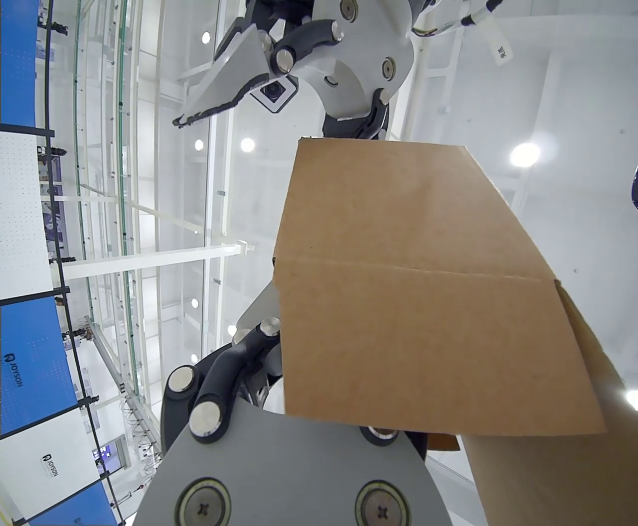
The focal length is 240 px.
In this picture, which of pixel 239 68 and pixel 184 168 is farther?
pixel 184 168

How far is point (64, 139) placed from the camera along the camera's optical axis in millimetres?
4237

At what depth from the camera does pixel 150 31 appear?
3619 millimetres

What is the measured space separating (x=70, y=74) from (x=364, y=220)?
267.55 inches

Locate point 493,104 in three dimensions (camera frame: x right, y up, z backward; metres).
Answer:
(1.872, 1.505, -2.229)

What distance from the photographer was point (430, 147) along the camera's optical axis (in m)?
0.10

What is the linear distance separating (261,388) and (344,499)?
4.2cm

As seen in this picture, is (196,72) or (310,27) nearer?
(310,27)

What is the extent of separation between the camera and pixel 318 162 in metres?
0.09

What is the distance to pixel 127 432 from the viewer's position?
4.60m

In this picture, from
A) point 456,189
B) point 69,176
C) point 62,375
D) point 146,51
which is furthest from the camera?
point 69,176

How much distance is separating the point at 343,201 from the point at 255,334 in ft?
0.18

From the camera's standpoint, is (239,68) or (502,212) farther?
(239,68)

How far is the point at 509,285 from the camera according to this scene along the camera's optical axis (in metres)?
0.06

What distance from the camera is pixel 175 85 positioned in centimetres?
406.4

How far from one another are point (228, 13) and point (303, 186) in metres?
4.59

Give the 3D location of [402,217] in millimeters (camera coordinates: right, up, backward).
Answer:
(30, 11, -75)

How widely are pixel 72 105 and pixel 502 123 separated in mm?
6908

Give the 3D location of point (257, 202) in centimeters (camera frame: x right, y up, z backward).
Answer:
(-86.7, 84.6, -403.2)

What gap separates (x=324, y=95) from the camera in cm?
13.6

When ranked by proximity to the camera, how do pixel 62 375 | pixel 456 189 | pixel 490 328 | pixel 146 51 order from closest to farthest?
pixel 490 328, pixel 456 189, pixel 62 375, pixel 146 51

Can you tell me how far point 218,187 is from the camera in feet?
12.30

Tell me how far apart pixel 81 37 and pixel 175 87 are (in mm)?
2086
